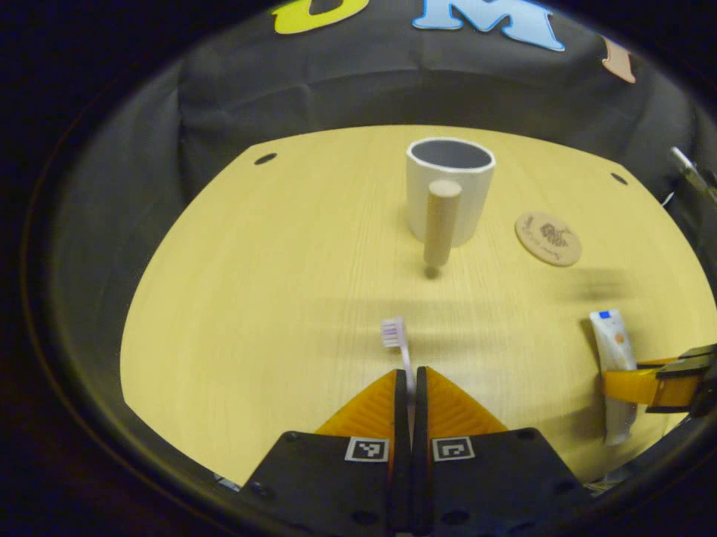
[INFO] pixel <275, 165> distance from viewpoint: 429 millimeters.
[INFO] farther from viewpoint pixel <455, 440> vs pixel <302, 204>: Pixel <302, 204>.
[INFO] camera proximity pixel <514, 184> vs pixel <388, 133>: Pixel <514, 184>.
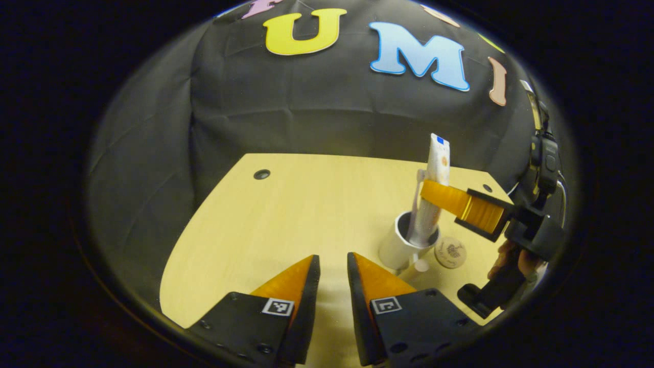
[INFO] pixel <360, 182> distance from viewpoint: 456 millimeters.
[INFO] farther from viewpoint pixel <374, 248> vs pixel <258, 86>: Pixel <258, 86>.
[INFO] camera proximity pixel <343, 227> vs pixel <320, 98>: Pixel <343, 227>.
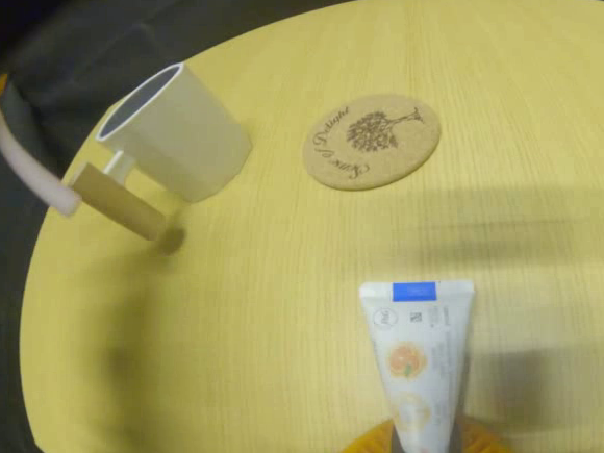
[INFO] pixel <597, 343> distance from viewpoint: 102 millimeters.
[INFO] farther from viewpoint pixel <380, 61> vs pixel <530, 411>: Pixel <380, 61>.
[INFO] camera proximity pixel <414, 214> vs pixel <158, 280>: Pixel <414, 214>.
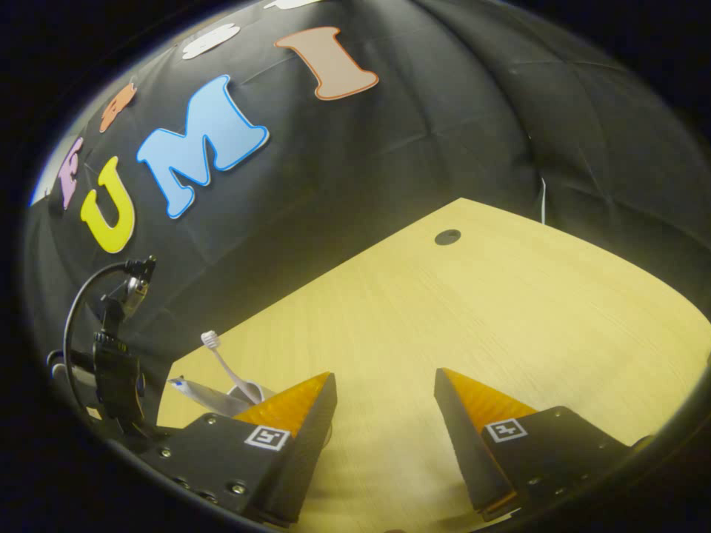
[INFO] pixel <378, 416> distance from viewpoint: 209 millimeters.
[INFO] farther from viewpoint pixel <392, 297> vs pixel <518, 389>: Pixel <392, 297>.
[INFO] camera proximity pixel <475, 440> vs pixel <392, 464>: Pixel <475, 440>.
